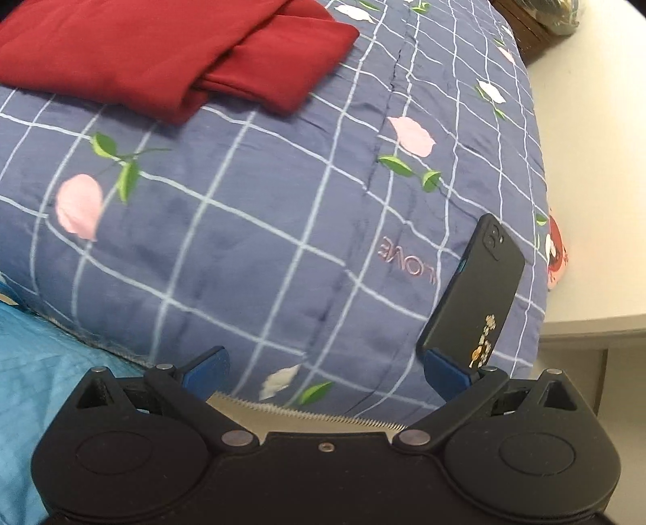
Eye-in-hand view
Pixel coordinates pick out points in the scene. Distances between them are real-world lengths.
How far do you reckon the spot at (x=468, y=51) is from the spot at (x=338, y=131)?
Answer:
13.9 inches
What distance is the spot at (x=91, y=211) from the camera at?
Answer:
6.2 inches
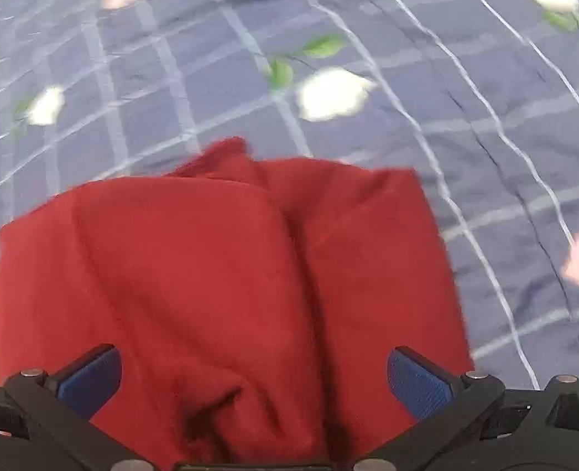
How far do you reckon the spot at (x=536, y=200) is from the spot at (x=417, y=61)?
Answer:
5.2 inches
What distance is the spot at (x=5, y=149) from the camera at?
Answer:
14.2 inches
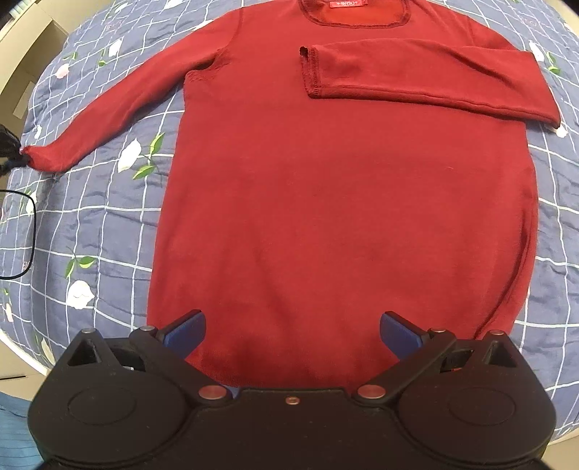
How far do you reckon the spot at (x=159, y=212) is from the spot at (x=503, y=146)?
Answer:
14.7 inches
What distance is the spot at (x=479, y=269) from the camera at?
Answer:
7.4 inches
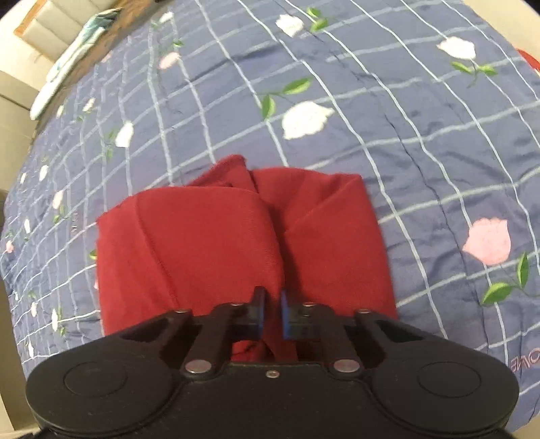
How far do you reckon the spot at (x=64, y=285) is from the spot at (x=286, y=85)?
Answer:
19.2 inches
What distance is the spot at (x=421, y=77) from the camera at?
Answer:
7.9 inches
